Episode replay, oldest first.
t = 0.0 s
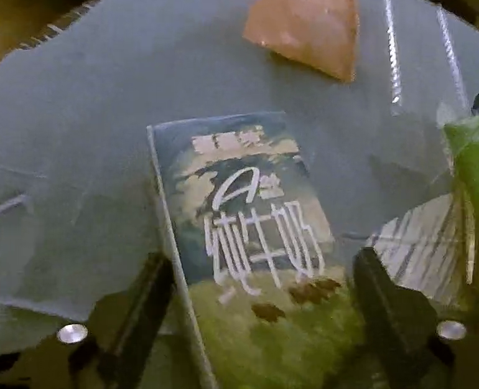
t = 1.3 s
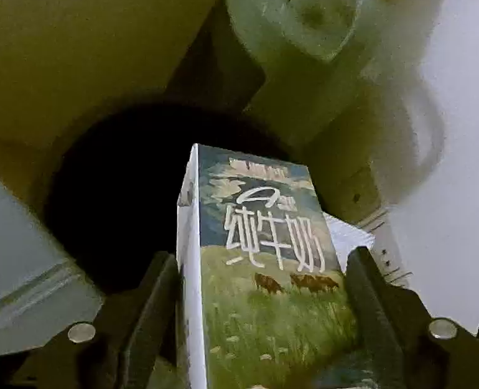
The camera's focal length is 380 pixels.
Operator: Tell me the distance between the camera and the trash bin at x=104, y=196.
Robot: Approx. 0.326 m
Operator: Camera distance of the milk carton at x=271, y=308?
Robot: Approx. 0.104 m
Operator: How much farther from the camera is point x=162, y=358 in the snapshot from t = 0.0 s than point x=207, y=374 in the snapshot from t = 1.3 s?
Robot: 0.036 m
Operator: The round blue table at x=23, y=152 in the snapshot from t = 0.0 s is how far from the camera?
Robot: Approx. 0.138 m
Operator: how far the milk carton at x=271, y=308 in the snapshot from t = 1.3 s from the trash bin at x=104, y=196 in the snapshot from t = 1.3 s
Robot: Approx. 0.258 m
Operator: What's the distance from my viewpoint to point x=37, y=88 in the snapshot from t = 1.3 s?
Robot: Approx. 0.583 m
